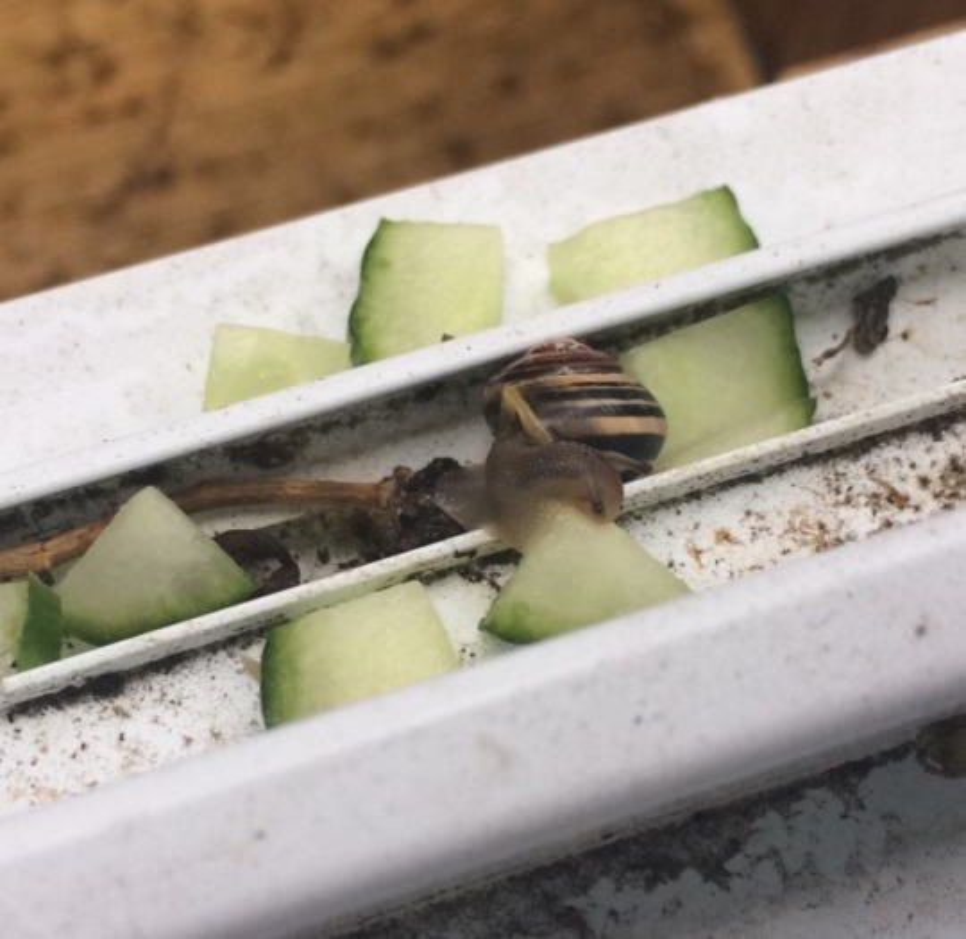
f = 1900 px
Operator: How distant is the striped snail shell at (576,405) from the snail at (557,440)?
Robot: 5 millimeters
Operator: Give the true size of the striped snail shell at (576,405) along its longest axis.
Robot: 20 millimeters
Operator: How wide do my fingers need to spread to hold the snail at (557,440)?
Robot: 21 millimeters
